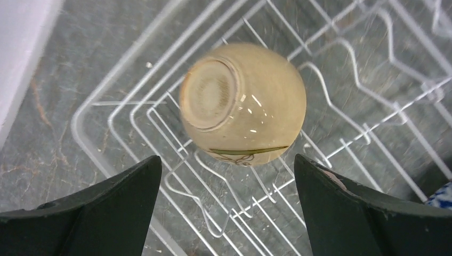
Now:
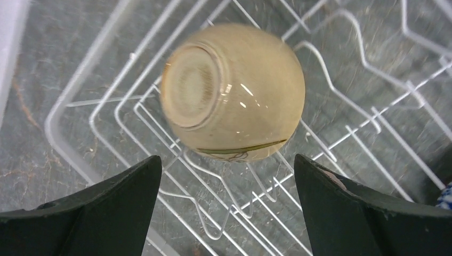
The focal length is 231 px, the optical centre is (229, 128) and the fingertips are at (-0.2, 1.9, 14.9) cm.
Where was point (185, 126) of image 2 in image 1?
[201, 127]
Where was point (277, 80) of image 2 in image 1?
[283, 93]
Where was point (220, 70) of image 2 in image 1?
[237, 81]
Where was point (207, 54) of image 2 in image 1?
[225, 67]
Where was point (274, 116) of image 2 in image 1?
[278, 125]
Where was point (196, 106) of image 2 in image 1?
[213, 111]
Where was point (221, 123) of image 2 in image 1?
[234, 127]
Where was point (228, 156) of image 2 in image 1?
[237, 157]
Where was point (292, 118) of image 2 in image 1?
[294, 127]
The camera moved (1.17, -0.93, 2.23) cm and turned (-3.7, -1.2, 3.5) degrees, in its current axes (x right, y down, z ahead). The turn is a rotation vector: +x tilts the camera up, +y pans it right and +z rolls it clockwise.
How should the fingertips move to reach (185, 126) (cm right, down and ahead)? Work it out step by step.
Same point in image 1: (201, 127)
Lens distortion: small
Corrected for the turn = (201, 127) rotated by (3.7, 1.2, -3.5) degrees = (205, 114)
Shift in x = 205 - 185 = 20 px
Pixels from centre = 205 - 229 = -24 px
Depth = (focal length * move right - pixels from centre * move ahead) / shift = (231 * 1.17 - (-24) * 2.23) / 20 = (270.27 - (-53.52)) / 20 = 323.79 / 20 = 16.2 cm
Right of the camera = (x - centre x) * depth / focal length = (185 - 229) * 16.2 / 231 = -3.1 cm
Down from the camera = (y - centre y) * depth / focal length = (126 - 128) * 16.2 / 231 = -0.1 cm
Offset = (right, down, depth) - fingertips = (-3.1, -0.1, 16.2) - (-0.2, 1.9, 14.9) = (-2.9, -2.0, 1.3) cm
Between the fingers? no
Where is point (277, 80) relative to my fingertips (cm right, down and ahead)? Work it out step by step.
Same point in image 1: (283, 93)
Lens distortion: small
Corrected for the turn = (283, 93) rotated by (3.7, 1.2, -3.5) degrees = (286, 74)
Shift in x = 286 - 277 = 9 px, too small to triangulate
Estimated depth ≈ 14.7 cm
Right of the camera = (x - centre x) * depth / focal length = (277 - 229) * 14.7 / 231 = 3.1 cm
Down from the camera = (y - centre y) * depth / focal length = (80 - 128) * 14.7 / 231 = -3.1 cm
Offset = (right, down, depth) - fingertips = (3.1, -3.1, 14.7) - (-0.2, 1.9, 14.9) = (3.3, -5.0, -0.2) cm
Between the fingers? no
